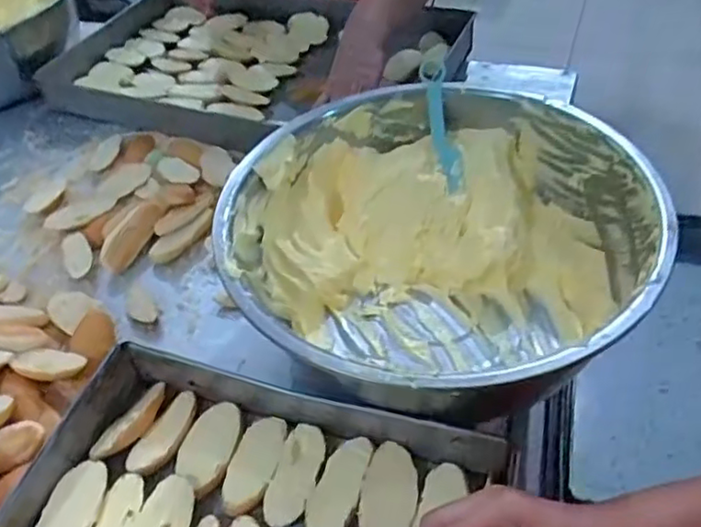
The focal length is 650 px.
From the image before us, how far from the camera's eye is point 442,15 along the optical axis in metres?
1.00

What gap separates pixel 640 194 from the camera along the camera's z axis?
0.59 meters

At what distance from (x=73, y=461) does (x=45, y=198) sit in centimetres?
42.9

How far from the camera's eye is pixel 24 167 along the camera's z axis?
93.9 centimetres

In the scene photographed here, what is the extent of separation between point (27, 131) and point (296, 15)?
478 mm

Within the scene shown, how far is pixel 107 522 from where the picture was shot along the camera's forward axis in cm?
52.1

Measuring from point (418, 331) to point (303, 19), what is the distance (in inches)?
26.67

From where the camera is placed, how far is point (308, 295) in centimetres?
66.8

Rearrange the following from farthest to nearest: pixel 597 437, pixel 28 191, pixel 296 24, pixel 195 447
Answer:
pixel 296 24
pixel 597 437
pixel 28 191
pixel 195 447

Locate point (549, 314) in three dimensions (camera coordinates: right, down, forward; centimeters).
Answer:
(19.8, 5.0, 65.4)

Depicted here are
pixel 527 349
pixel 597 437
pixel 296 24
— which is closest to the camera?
pixel 527 349

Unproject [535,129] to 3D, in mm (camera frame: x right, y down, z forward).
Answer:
(196, -143, 695)

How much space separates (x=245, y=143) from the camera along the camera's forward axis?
0.90 meters

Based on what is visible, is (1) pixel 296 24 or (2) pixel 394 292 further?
(1) pixel 296 24

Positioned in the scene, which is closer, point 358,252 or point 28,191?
point 358,252

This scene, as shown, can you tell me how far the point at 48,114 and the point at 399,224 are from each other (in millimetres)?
632

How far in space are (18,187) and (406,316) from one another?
602 mm

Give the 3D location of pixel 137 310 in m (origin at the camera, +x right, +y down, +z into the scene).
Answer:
(-0.230, 0.050, 0.695)

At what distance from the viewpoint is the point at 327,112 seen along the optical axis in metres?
0.70

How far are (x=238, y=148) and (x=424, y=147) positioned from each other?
1.025ft

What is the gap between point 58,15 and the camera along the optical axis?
3.636ft

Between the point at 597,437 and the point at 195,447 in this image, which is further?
the point at 597,437

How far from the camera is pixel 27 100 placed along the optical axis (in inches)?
40.04
